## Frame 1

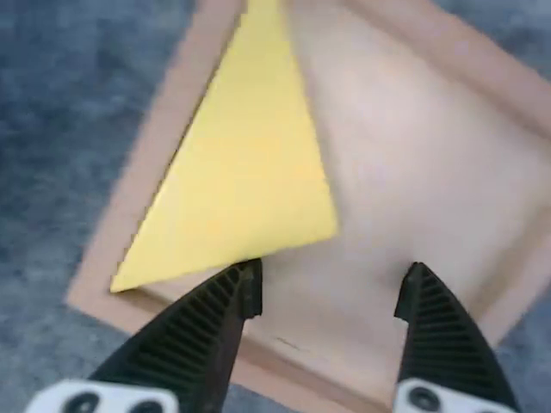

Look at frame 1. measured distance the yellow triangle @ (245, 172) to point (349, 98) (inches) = 1.4
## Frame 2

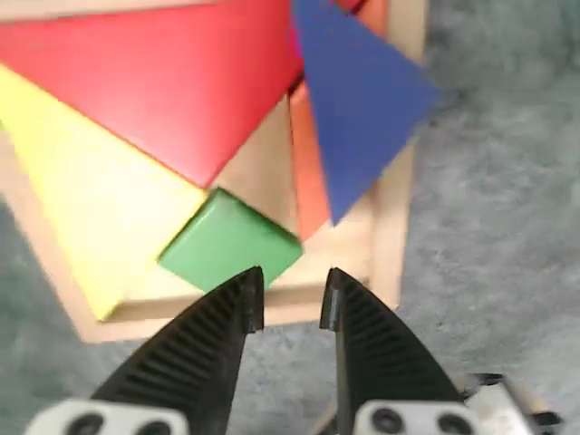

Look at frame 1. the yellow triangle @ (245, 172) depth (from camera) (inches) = 4.5
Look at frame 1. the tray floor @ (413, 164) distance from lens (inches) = 4.5
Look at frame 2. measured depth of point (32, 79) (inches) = 4.1
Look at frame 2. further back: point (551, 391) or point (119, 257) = point (551, 391)
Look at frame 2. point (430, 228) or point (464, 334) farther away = point (464, 334)
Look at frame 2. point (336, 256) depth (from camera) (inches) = 5.9
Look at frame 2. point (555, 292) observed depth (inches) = 6.7
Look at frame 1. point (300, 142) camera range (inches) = 4.4
